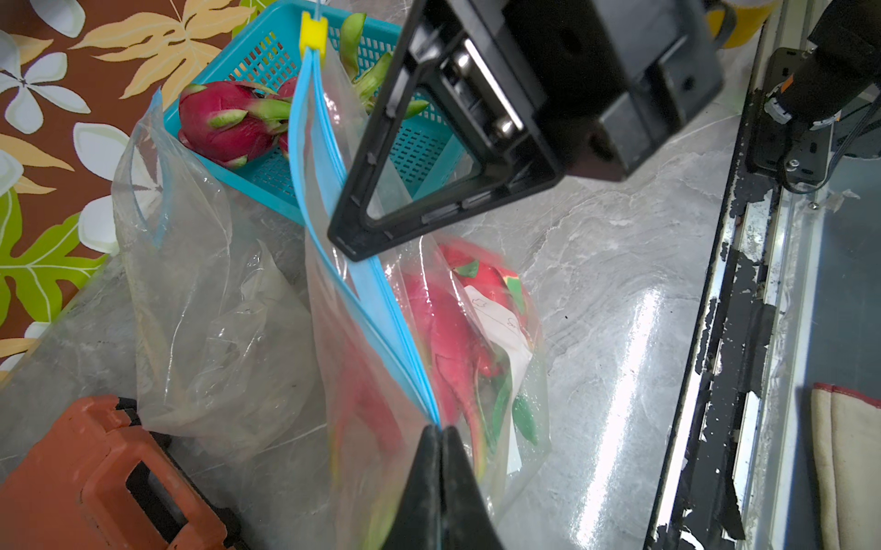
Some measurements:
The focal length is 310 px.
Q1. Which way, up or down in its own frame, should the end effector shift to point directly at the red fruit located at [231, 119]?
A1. Up.

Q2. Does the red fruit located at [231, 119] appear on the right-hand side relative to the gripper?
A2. No.

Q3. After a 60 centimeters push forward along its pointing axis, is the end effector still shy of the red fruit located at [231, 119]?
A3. No.

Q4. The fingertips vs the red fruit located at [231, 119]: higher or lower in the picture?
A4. Lower.

